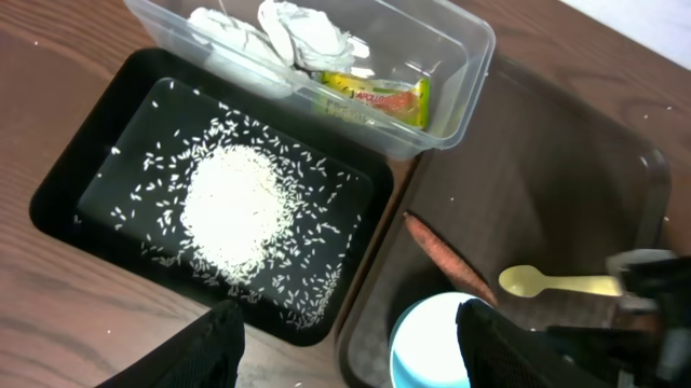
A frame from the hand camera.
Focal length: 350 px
How wide should I open the fingers to get around the black tray at pixel column 162, row 97 (meters)? Just the number. 0.277
